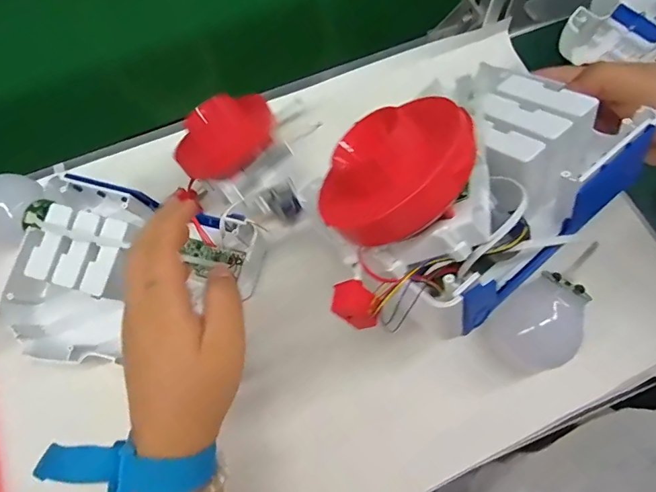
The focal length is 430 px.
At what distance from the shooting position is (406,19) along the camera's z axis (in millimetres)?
737

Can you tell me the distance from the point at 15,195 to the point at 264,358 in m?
0.251

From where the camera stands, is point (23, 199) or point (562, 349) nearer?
point (562, 349)

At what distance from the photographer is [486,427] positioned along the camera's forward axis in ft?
1.093

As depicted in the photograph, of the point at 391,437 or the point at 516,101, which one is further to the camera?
the point at 391,437

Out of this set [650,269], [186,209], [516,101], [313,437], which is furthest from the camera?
[650,269]

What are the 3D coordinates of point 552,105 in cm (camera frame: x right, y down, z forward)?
(13.4, -8.5, 26.2)

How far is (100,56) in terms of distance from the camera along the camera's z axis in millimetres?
879

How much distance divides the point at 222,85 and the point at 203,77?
0.145 ft

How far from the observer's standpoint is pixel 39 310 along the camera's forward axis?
13.94 inches

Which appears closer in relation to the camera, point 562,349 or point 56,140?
point 562,349

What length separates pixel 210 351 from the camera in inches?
8.85

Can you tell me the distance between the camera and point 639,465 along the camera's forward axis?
0.233m

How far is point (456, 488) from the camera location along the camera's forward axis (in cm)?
33.0

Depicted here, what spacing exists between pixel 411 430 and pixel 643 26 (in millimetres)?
426

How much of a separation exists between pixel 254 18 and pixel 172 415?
87.8cm

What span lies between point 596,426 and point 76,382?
0.409 meters

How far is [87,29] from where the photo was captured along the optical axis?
84.6 cm

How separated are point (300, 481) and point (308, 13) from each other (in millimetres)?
841

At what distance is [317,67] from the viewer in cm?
92.3

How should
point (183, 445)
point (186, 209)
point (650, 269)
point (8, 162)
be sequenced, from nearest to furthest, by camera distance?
point (183, 445)
point (186, 209)
point (650, 269)
point (8, 162)

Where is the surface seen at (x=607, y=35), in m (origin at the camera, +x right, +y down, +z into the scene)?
(0.264, -0.199, 0.414)

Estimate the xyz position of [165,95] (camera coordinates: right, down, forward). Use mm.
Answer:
(-369, -341, 959)
